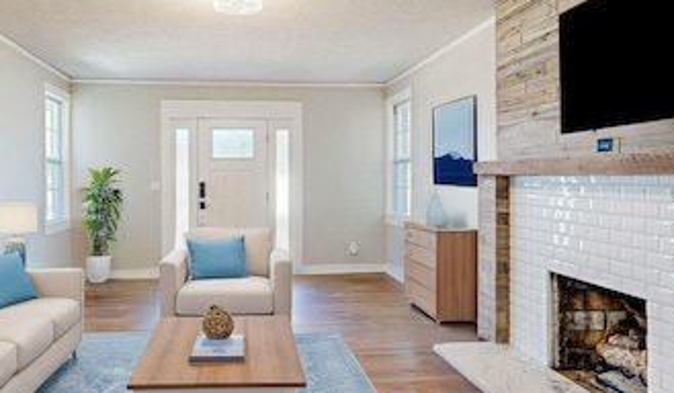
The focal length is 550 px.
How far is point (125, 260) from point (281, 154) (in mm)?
2366

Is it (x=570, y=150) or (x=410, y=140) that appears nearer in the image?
(x=570, y=150)

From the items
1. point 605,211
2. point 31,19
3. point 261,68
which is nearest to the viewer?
point 605,211

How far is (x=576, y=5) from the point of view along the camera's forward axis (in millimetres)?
3213

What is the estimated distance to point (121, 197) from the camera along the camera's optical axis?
6.51 meters

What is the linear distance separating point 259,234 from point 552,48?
260 cm

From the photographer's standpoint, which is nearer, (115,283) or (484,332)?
(484,332)

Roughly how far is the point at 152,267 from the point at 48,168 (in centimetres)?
176

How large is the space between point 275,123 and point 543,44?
13.0 feet

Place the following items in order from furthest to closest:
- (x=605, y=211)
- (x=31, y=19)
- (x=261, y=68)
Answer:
(x=261, y=68), (x=31, y=19), (x=605, y=211)

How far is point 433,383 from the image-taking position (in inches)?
136

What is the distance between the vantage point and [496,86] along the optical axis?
4.16 metres

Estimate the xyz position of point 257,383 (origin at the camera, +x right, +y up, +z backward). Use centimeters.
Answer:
(-34, -77, -228)

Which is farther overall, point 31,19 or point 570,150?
point 31,19

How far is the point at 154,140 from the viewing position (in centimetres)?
659

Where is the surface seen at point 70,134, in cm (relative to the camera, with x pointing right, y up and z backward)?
(-327, 77, -636)

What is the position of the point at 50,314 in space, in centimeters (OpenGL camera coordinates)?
(-174, -71, -316)

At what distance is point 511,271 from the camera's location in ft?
13.2

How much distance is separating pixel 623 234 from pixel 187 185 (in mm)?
5042

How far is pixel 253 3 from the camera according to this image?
334cm

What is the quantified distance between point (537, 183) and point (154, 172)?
182 inches

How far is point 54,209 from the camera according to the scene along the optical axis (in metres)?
5.90

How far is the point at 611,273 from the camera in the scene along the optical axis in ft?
9.94
